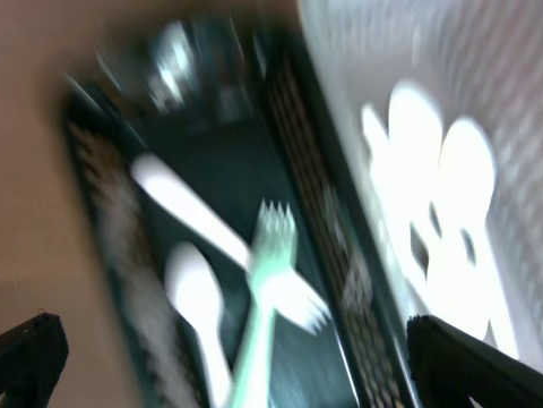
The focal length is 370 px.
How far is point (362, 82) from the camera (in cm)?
26.4
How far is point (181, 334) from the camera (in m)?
0.246
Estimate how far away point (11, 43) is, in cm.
26.4
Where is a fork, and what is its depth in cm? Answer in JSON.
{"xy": [266, 288], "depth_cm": 25.3}
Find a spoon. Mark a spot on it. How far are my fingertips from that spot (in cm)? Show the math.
Where the fingertips would meet: at (228, 334), depth ≈ 9.5 cm
Spoon: at (197, 297), depth ≈ 24.4 cm
Ahead = object depth - fingertip depth = 24.4 - 9.5 = 14.9 cm
Right of the fingertips ≈ -2.2 cm
Down from the fingertips ≈ 2.8 cm
Distance = √(ahead² + right² + down²) = √(14.9² + (-2.2)² + 2.8²) = 15.3 cm
